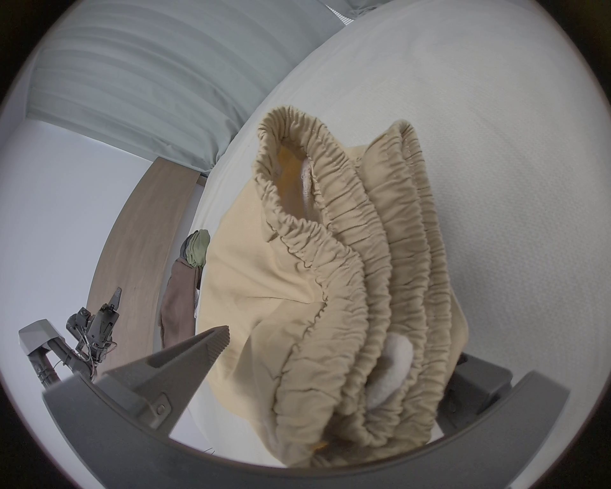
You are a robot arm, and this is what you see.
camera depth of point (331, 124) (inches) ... 6.1
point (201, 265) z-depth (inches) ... 15.8
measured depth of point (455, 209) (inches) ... 2.5
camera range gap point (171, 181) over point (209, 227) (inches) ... 19.4
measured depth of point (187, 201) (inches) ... 39.5
